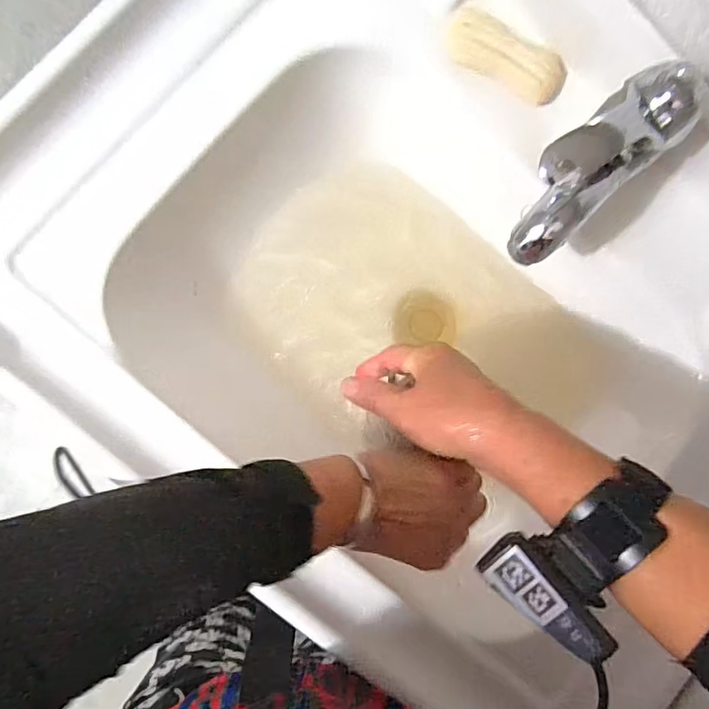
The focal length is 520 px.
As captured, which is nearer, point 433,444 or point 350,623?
point 433,444

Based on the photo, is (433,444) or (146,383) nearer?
(433,444)

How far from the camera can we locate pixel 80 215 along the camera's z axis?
0.375 m

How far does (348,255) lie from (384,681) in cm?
35.0

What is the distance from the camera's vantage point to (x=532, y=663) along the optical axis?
0.380m

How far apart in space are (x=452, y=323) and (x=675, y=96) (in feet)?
0.836

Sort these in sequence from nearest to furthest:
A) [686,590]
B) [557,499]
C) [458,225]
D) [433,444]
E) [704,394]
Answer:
[686,590]
[557,499]
[433,444]
[704,394]
[458,225]

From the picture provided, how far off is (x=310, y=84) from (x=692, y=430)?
408 mm

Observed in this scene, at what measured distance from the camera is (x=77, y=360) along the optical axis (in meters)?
0.363

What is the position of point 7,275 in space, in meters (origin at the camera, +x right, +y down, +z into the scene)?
(-0.227, -0.051, 0.359)

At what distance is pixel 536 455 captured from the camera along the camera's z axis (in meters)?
0.256

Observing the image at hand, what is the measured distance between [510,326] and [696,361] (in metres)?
0.157

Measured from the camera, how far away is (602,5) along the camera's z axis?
36.8 cm

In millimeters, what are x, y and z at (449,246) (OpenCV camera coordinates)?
(90, -101, 495)

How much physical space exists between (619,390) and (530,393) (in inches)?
3.07

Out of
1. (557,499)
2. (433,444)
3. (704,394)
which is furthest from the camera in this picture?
(704,394)

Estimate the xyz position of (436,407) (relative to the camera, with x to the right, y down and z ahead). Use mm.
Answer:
(47, 30, 295)

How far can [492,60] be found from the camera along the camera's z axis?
15.72 inches

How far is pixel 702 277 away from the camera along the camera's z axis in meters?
0.407

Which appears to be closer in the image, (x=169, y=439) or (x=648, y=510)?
(x=648, y=510)

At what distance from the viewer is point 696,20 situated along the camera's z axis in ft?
1.106

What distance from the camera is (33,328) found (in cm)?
36.0

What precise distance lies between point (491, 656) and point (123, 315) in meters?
0.371
